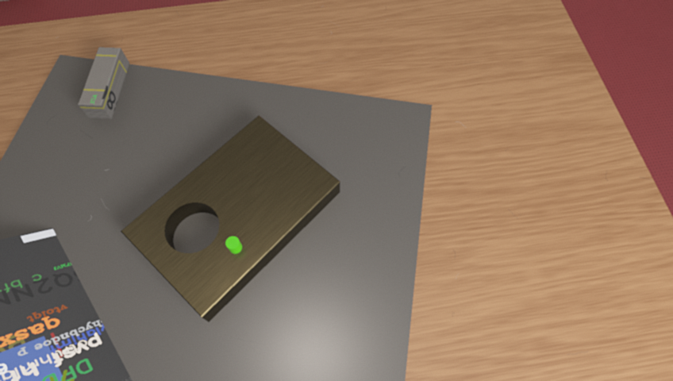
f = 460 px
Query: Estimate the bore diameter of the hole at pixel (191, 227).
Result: 3.3cm
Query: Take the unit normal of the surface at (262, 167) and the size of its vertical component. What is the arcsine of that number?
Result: 90 degrees
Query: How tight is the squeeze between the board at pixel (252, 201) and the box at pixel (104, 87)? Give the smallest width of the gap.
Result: 8.6cm
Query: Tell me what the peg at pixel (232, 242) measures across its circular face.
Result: 0.8cm
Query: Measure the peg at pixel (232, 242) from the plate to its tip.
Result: 0.9cm
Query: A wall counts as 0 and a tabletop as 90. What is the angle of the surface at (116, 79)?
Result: 0 degrees
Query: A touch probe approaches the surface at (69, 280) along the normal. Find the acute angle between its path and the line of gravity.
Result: 36 degrees
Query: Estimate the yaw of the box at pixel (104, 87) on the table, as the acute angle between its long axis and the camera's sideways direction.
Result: 87 degrees
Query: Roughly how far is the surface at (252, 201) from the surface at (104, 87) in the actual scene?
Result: 14.2cm
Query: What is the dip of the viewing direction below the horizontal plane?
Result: 64 degrees
